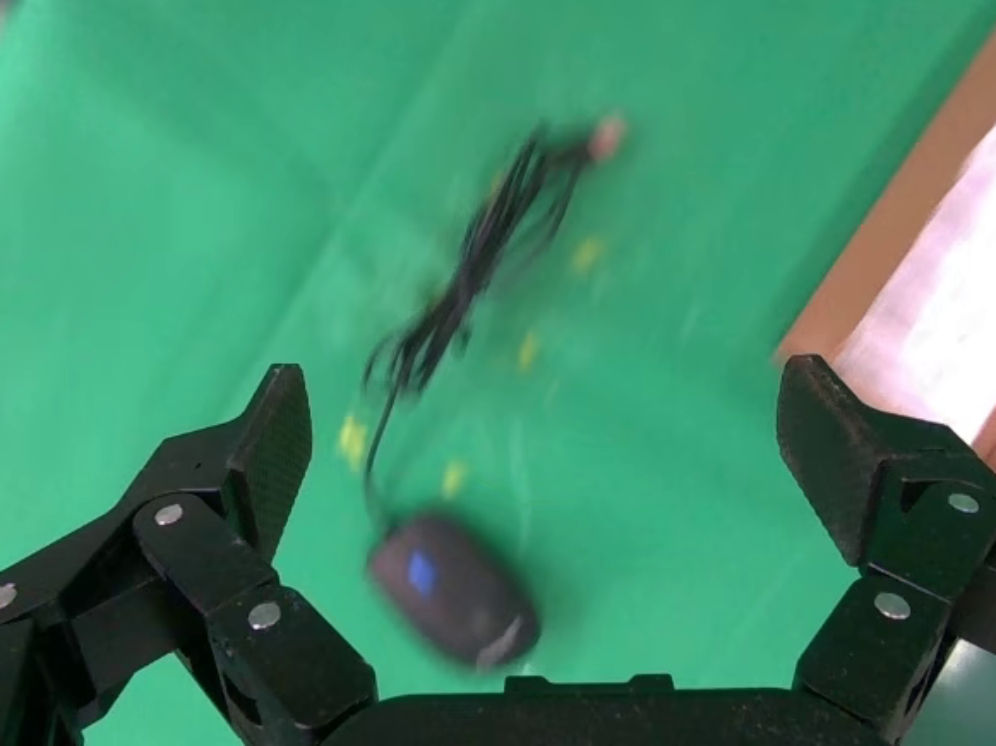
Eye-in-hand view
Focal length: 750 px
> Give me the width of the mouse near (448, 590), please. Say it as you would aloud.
Six centimetres.
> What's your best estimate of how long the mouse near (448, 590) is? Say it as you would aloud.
Ten centimetres.
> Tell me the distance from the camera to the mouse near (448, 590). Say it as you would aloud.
Thirty-eight centimetres.
